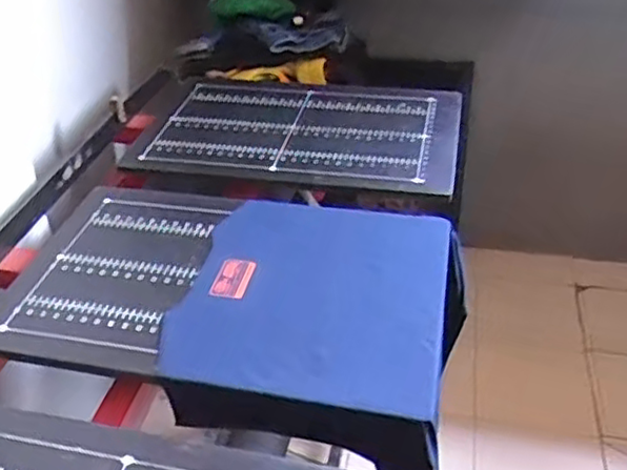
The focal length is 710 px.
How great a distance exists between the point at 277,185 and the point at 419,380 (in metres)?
0.53

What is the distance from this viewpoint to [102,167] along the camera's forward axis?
1.69 m

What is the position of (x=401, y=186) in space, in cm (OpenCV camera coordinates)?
(15.4, -8.6, 126.2)

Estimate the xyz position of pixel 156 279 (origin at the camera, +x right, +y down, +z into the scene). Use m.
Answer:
(-0.232, 0.065, 1.028)

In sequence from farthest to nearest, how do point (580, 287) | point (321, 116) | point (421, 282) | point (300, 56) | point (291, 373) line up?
1. point (580, 287)
2. point (300, 56)
3. point (321, 116)
4. point (421, 282)
5. point (291, 373)

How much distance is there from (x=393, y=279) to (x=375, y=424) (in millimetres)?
261

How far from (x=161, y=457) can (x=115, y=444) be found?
58mm

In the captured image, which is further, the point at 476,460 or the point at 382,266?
the point at 476,460

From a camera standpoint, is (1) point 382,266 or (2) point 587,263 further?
(2) point 587,263

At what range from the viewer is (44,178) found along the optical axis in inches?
52.04

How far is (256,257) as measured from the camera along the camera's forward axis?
3.545 feet

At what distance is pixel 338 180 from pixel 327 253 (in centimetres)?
25.4

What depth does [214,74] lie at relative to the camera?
1780mm

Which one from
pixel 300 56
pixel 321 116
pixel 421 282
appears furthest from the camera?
pixel 300 56

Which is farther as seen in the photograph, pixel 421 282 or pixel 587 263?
pixel 587 263

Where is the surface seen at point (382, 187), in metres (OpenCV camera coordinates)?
(0.121, -0.084, 1.263)

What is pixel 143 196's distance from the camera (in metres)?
1.27

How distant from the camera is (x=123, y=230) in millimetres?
1141

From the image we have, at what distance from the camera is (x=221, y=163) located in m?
1.33

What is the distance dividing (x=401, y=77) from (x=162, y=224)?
1087mm

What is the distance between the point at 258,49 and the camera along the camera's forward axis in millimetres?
1794

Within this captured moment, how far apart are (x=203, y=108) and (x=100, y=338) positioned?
732 mm

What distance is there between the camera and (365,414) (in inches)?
32.56
